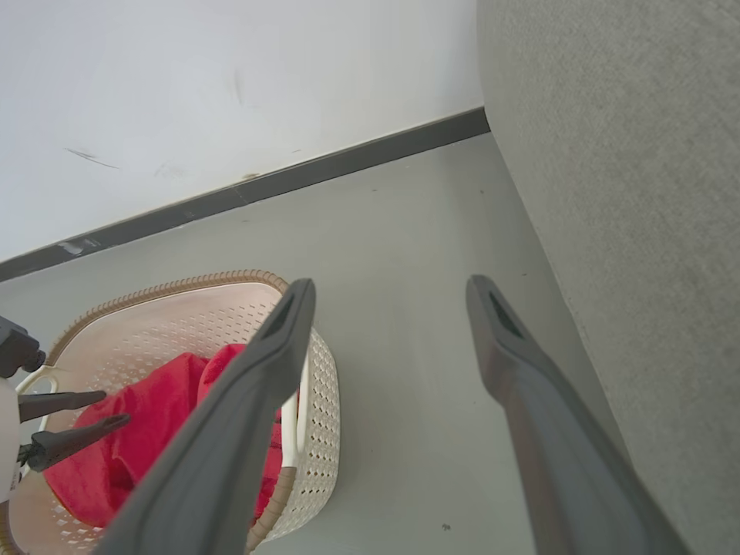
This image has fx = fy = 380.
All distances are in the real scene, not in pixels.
* **dist point (256, 87) to point (136, 237):** 380 mm
* **depth gap point (256, 87) vs point (290, 353):** 376 mm
* **camera range to point (408, 149):** 562 mm
* **depth diff point (136, 237) - point (371, 311):** 201 mm
